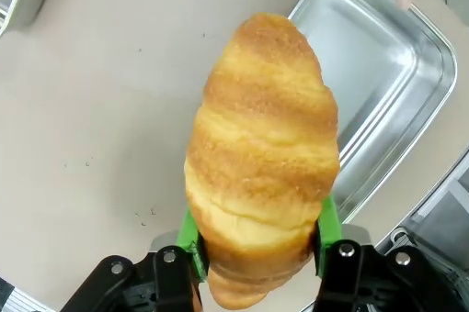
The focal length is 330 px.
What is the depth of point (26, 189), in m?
0.296
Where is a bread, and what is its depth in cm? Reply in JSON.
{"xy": [263, 167], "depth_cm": 10.5}
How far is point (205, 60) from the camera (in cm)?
25.2
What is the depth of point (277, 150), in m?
0.106
